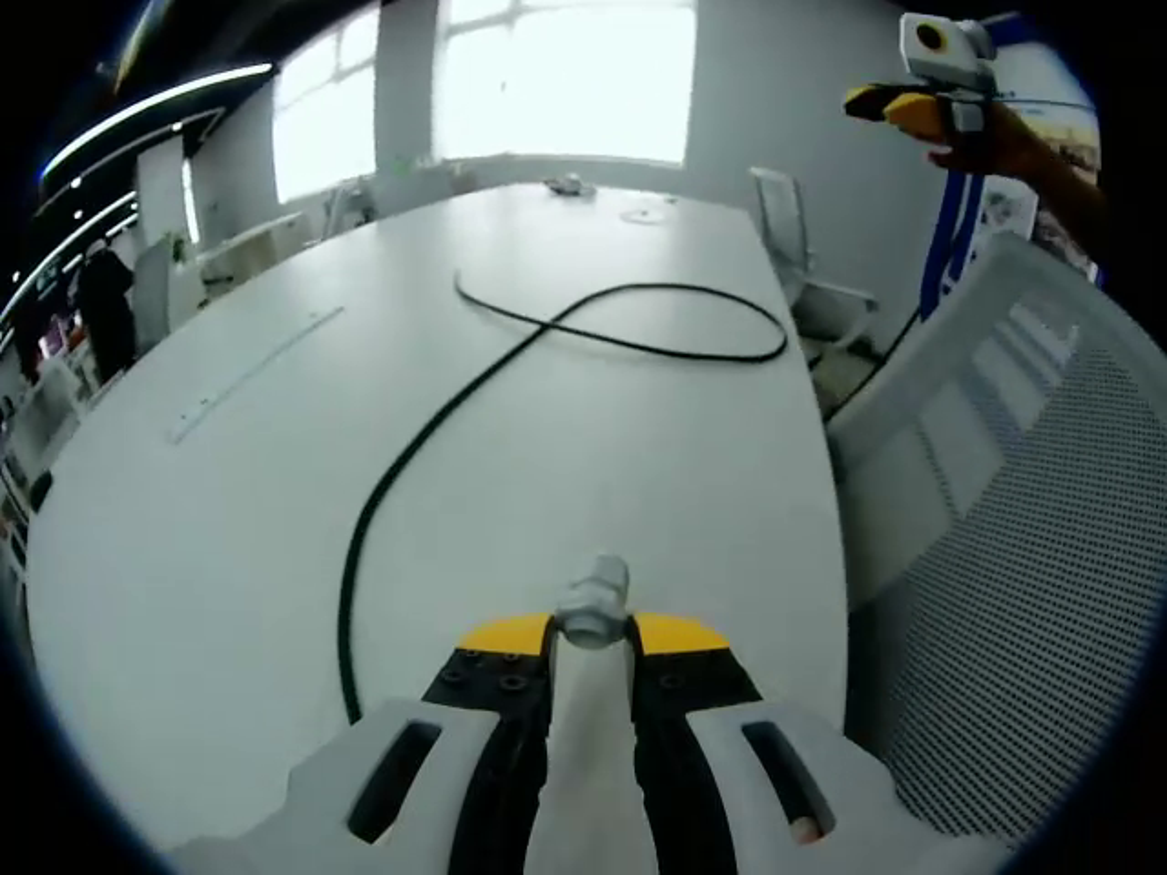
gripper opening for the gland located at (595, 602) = 2.1cm
